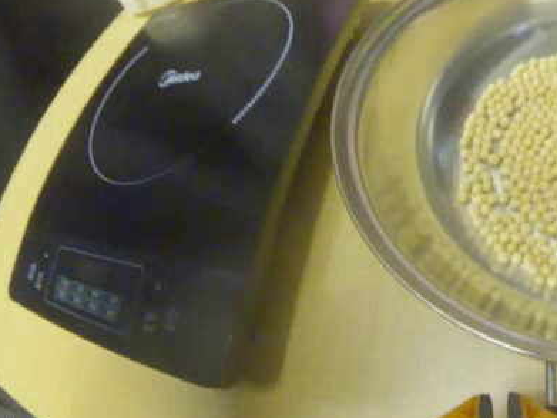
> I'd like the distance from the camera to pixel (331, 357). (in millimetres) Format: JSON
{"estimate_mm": 247}
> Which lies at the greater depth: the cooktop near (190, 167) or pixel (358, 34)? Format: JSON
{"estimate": "pixel (358, 34)"}
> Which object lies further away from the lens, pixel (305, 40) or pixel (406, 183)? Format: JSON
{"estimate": "pixel (305, 40)"}
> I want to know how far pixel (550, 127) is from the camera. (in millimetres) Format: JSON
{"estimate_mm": 238}
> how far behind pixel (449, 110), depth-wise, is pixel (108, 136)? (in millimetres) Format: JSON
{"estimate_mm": 82}
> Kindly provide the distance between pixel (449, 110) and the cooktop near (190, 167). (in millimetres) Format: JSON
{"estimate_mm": 167}
